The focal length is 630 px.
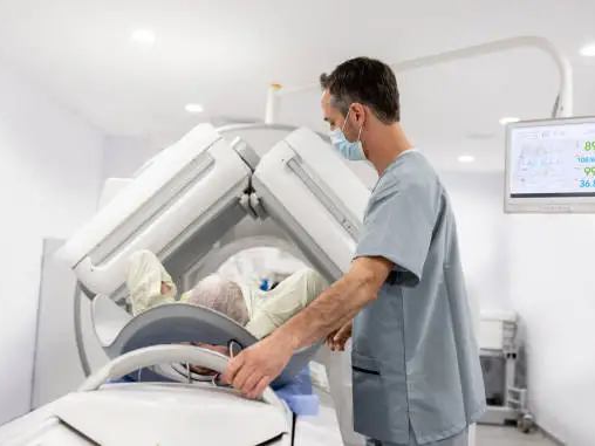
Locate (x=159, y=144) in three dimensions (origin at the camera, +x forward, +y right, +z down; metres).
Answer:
(5.73, -1.26, -0.72)

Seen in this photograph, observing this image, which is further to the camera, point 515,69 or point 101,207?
point 515,69

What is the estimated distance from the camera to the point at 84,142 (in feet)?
17.2

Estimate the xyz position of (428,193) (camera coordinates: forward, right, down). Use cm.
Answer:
(128, 26, -6)

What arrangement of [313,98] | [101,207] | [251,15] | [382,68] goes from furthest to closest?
[313,98]
[251,15]
[101,207]
[382,68]

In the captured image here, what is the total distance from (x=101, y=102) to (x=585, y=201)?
347cm

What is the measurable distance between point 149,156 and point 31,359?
220 cm

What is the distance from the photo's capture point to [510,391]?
5.38 meters

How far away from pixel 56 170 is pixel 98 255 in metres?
3.24

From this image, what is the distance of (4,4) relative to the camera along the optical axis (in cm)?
285

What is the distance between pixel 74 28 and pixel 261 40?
930 millimetres

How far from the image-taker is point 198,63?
11.8 feet

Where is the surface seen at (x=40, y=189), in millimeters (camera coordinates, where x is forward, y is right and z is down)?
(4372, -1799, -238)

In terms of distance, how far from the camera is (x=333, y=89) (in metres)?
1.39

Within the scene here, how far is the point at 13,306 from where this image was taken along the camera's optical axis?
3.91 metres

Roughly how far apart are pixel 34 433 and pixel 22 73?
354 cm

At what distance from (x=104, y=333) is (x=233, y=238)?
0.71 m

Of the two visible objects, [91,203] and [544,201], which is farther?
[91,203]

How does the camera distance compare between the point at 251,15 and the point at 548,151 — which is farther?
the point at 251,15

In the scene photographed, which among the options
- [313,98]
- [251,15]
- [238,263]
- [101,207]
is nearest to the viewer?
[101,207]

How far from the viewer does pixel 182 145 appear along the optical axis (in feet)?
5.97

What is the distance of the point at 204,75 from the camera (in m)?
3.83

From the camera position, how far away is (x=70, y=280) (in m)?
4.06
